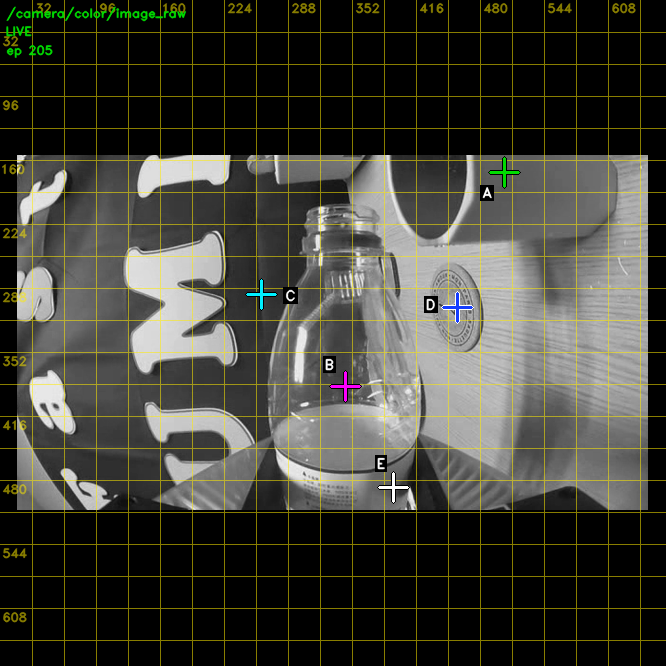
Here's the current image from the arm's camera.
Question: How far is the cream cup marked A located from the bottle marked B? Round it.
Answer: around 10 cm

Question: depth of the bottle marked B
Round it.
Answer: around 10 cm

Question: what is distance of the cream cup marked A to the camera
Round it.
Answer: around 8 cm

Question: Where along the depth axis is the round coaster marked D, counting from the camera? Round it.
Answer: around 29 cm

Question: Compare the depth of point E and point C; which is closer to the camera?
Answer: point E

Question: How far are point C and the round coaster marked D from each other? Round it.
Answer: around 48 cm

